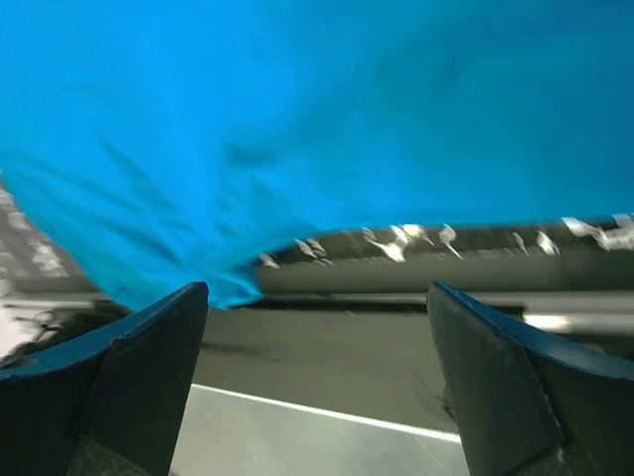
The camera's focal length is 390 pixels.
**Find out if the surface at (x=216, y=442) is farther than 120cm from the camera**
no

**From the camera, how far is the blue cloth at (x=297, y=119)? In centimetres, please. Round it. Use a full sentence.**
The blue cloth at (x=297, y=119) appears at a camera distance of 22cm.

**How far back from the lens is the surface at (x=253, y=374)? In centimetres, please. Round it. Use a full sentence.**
The surface at (x=253, y=374) has a depth from the camera of 40cm.

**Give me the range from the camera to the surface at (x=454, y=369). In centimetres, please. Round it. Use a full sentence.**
The z-distance from the camera to the surface at (x=454, y=369) is 12cm.

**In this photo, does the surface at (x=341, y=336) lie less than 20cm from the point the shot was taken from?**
no

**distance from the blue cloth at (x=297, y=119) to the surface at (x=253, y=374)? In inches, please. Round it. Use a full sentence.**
In the real scene, the blue cloth at (x=297, y=119) and the surface at (x=253, y=374) are separated by 11in, point to point.

